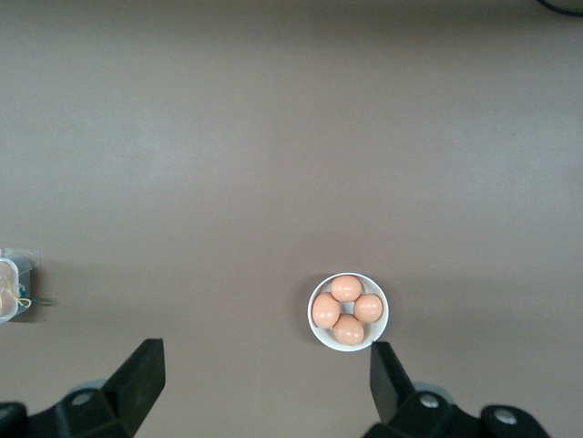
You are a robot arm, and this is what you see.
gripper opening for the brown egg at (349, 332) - 0.042 m
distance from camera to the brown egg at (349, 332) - 0.508 m
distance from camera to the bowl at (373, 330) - 0.522 m
